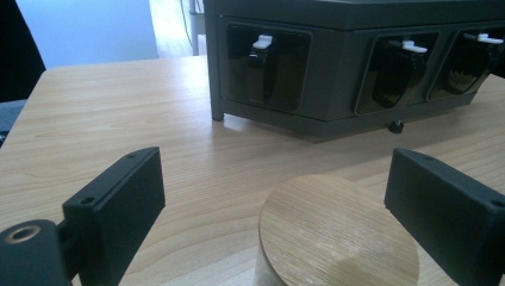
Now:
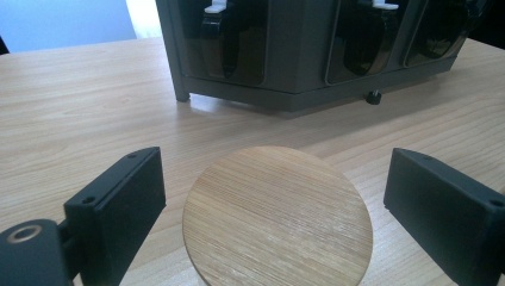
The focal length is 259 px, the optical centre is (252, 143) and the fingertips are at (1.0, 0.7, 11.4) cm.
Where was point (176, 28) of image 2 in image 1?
[222, 56]
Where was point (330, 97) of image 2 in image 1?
[357, 125]
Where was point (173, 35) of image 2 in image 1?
[217, 62]
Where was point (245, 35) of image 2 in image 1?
[285, 66]
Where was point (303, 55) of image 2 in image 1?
[337, 88]
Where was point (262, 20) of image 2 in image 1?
[303, 56]
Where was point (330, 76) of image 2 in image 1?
[359, 107]
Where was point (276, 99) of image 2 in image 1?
[308, 125]
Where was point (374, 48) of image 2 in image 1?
[402, 84]
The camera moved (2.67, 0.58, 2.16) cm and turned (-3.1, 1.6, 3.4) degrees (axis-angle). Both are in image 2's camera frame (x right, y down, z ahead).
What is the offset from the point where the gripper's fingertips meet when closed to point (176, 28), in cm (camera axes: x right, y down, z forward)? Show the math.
Match in image 1: (222, 56)
Lens distortion: small
With the camera's turn undone = (222, 56) rotated by (3.1, -1.6, -3.4) degrees = (208, 42)
Parallax in x = 208 − 176 = 32 px
Pixels from centre = 208 − 252 = -44 px
Depth = (focal length × move right − pixels from centre × move ahead) ÷ parallax = (259 × 2.67 − (-44) × 2.16) ÷ 32 = (691.53 − (-95.04)) ÷ 32 = 786.57 ÷ 32 = 24.6 cm
Right of the camera = (x − centre x) × depth ÷ focal length = (176 − 252) × 24.6 ÷ 259 = -7.2 cm
Down from the camera = (y − centre y) × depth ÷ focal length = (28 − 143) × 24.6 ÷ 259 = -10.9 cm
From the fingertips = (right, down, depth) − fingertips = (-7.2, -10.9, 24.6) − (1.0, 0.7, 11.4) = (-8.2, -11.6, 13.2) cm
Between the fingers? no
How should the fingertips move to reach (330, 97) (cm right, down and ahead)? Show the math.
Match in image 1: (357, 125)
Lens distortion: small
With the camera's turn undone = (357, 125) rotated by (3.1, -1.6, -3.4) degrees = (348, 105)
Parallax in x = 348 − 330 = 18 px
Pixels from centre = 348 − 252 = 96 px
Depth = (focal length × move right − pixels from centre × move ahead) ÷ parallax = (259 × 2.67 − 96 × 2.16) ÷ 18 = (691.53 − 207.36) ÷ 18 = 484.17 ÷ 18 = 26.9 cm
Right of the camera = (x − centre x) × depth ÷ focal length = (330 − 252) × 26.9 ÷ 259 = 8.1 cm
Down from the camera = (y − centre y) × depth ÷ focal length = (97 − 143) × 26.9 ÷ 259 = -4.8 cm
From the fingertips = (right, down, depth) − fingertips = (8.1, -4.8, 26.9) − (1.0, 0.7, 11.4) = (7.1, -5.5, 15.5) cm
Between the fingers? no
